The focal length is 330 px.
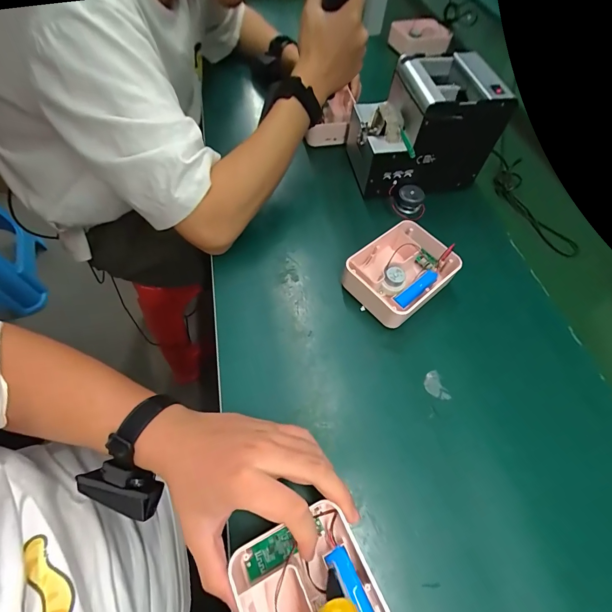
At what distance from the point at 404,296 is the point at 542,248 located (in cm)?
26.2

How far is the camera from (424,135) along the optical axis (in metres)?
0.443

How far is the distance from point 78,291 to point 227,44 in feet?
4.457

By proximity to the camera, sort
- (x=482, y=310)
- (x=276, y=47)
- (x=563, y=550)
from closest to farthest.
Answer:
(x=563, y=550), (x=482, y=310), (x=276, y=47)

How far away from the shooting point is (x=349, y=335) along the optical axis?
40.0cm

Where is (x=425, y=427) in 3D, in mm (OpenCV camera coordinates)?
(128, 130, 355)

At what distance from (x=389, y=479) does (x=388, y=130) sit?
1.451ft

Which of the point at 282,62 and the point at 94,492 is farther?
the point at 282,62

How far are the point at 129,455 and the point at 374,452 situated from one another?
0.231 metres

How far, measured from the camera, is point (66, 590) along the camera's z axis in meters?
0.270

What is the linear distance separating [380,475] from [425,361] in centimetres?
13.6

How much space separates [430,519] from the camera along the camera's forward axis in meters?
0.313

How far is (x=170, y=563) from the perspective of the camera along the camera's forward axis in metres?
0.376

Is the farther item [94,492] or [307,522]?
[94,492]

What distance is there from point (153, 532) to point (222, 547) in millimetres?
164

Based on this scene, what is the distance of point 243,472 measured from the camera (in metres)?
0.258

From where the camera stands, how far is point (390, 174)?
1.598 feet

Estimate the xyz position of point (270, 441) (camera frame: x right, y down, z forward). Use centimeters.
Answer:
(-3.0, 11.6, 28.6)

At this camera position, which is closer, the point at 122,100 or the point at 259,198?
the point at 122,100

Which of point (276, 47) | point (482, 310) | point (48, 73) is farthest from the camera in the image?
point (276, 47)

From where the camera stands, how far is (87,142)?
0.377m

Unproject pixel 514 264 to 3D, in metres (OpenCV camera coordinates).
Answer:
(0.292, -0.058, 0.464)

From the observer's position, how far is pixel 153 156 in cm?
34.4
